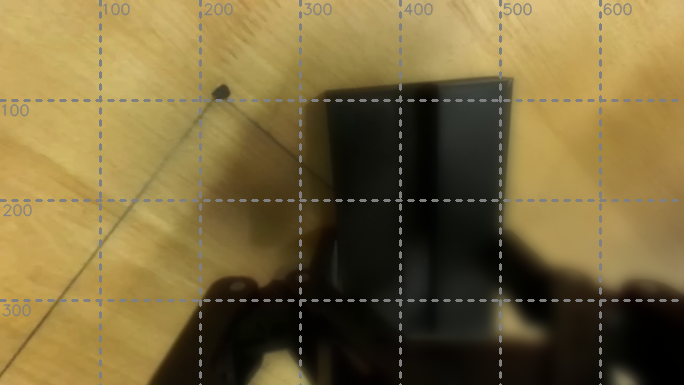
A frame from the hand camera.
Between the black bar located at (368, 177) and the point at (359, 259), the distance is three centimetres.
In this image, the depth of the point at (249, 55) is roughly thirteen centimetres.
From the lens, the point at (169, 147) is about fourteen centimetres away.
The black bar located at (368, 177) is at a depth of thirteen centimetres.
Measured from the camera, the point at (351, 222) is fourteen centimetres away.
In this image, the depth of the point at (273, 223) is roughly sixteen centimetres.
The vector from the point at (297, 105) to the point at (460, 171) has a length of six centimetres.
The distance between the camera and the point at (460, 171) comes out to thirteen centimetres.
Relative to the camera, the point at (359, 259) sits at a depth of fourteen centimetres.
